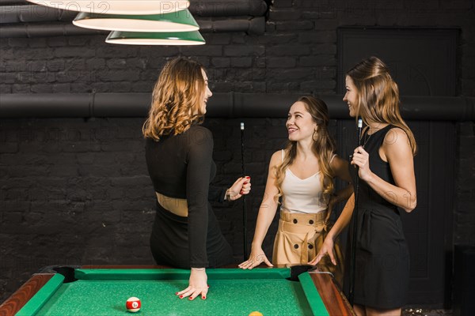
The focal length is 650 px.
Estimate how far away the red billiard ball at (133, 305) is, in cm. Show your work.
Edges: (125, 304), (141, 304)
Real size ≈ 6.1 cm
Size in the image = 141 - 125 = 16 px
Distance = focal length * real size / size in the image = 650 * 6.1 / 16 = 247.8 cm
